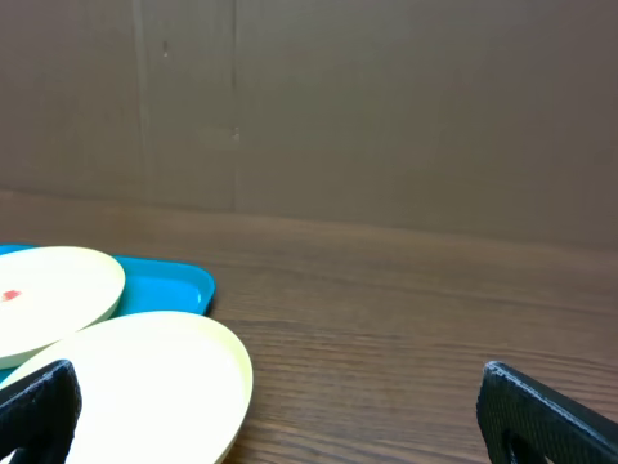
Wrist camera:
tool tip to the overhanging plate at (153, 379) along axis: 17.7 cm
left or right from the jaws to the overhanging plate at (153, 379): left
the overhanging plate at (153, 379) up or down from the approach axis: down
